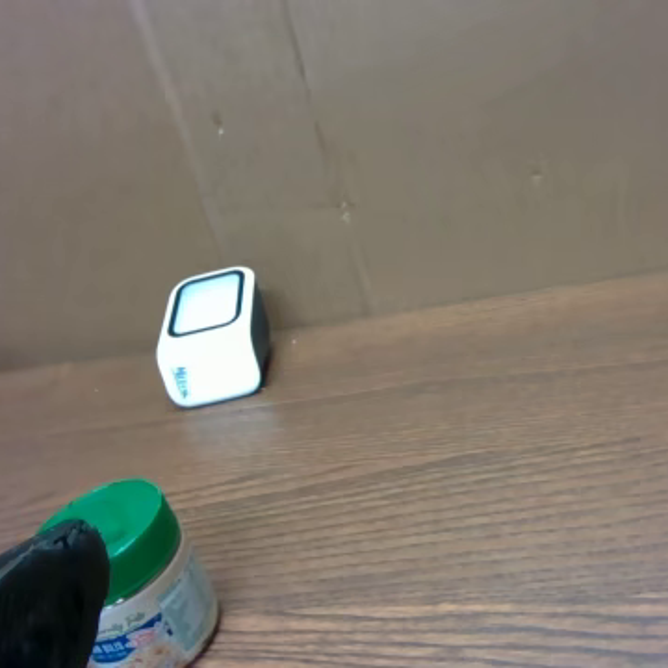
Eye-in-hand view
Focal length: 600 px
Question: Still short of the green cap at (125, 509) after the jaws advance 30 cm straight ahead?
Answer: No

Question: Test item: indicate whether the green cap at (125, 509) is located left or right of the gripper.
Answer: Hmm, left.

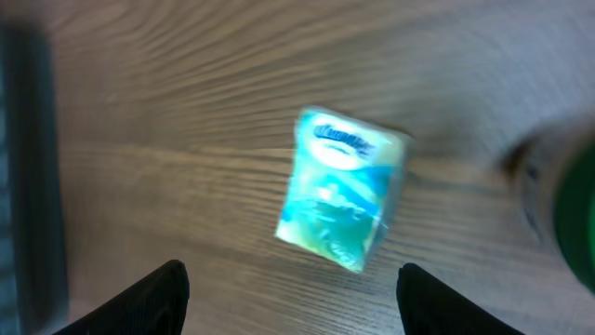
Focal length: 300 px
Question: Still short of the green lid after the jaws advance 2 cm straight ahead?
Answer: Yes

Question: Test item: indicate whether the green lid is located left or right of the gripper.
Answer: Hmm, right.

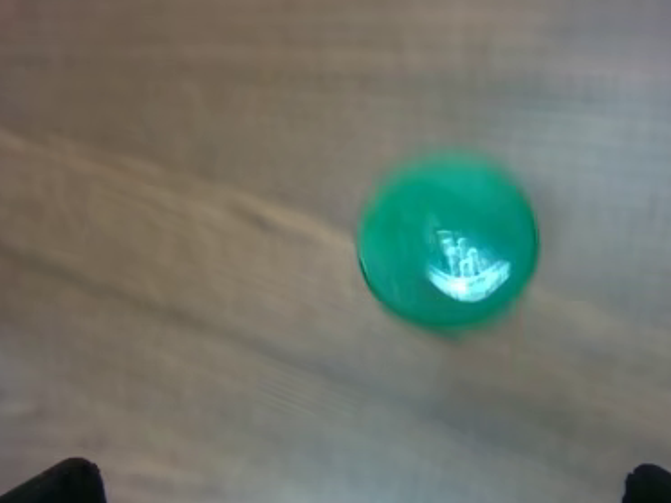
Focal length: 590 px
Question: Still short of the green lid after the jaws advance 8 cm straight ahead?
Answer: Yes

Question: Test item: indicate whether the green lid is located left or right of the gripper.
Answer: Hmm, right.

